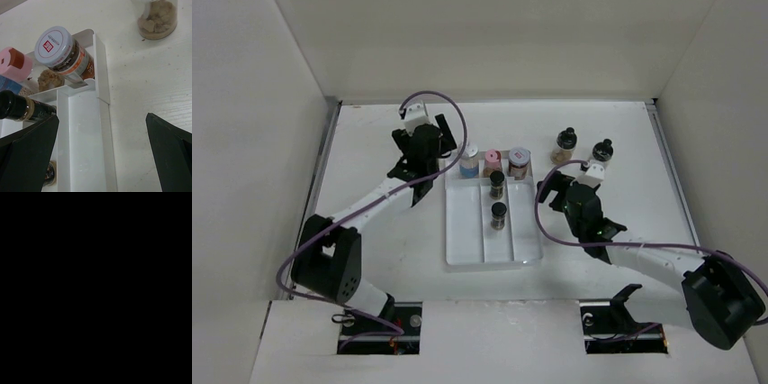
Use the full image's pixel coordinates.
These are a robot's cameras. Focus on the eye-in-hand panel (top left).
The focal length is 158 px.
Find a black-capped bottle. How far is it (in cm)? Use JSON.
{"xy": [8, 105], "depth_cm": 20.4}
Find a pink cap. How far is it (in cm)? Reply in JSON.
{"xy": [12, 61], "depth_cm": 22.8}
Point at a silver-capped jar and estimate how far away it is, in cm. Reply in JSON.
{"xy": [54, 44], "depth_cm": 21.8}
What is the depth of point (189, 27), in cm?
25.2
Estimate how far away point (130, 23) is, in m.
0.300
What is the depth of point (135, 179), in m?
0.220
